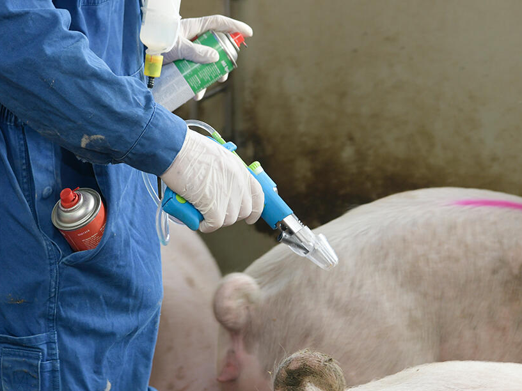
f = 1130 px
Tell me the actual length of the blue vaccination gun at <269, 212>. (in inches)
I'd guess 7.9in.
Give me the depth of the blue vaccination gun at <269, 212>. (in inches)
Looks like 49.5in.
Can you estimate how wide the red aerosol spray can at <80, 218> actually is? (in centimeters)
Close to 5.6cm.
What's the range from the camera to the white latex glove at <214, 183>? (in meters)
The white latex glove at <214, 183> sits about 1.174m away.
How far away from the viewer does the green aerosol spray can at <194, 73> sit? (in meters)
It's about 1.338m away.
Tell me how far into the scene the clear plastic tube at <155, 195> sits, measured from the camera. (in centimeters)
Approximately 133.3cm.
